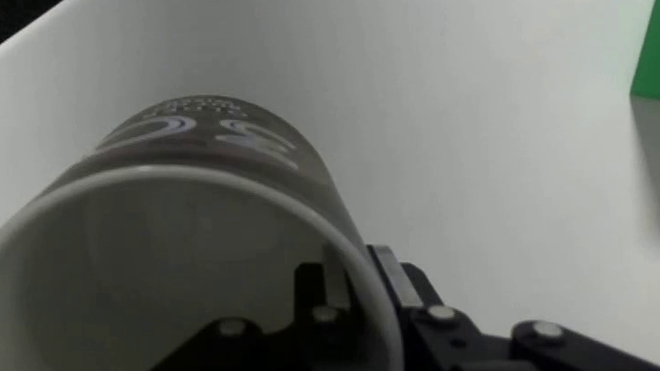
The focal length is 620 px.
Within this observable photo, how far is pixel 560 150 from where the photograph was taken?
24.0 centimetres

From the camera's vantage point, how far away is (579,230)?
24.7 cm

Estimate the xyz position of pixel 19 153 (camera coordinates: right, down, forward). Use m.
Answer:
(-0.115, -0.012, 0.217)

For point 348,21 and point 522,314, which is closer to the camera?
point 348,21

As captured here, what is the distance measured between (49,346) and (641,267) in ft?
0.70

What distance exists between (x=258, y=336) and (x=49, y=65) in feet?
0.48

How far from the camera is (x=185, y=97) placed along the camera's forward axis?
0.21 metres

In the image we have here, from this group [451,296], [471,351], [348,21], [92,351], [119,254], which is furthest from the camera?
[451,296]

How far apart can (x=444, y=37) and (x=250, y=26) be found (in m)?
0.07

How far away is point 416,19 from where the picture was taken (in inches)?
8.82

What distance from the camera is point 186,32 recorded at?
21.6 centimetres

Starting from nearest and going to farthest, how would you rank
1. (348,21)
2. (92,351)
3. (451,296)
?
(92,351) < (348,21) < (451,296)

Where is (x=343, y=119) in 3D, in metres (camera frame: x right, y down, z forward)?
(0.004, -0.024, 0.228)

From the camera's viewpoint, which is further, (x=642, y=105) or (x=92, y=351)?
(x=642, y=105)

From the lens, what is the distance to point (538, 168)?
0.788 feet

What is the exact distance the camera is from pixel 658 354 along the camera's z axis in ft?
0.86

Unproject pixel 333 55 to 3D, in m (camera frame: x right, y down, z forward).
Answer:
(0.000, -0.045, 0.223)

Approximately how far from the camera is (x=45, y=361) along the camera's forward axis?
0.15 meters

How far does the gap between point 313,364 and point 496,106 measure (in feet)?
0.51

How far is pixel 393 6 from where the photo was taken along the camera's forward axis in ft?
0.73

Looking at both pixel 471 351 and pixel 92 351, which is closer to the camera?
pixel 471 351

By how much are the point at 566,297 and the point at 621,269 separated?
0.02m

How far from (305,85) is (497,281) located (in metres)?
0.10
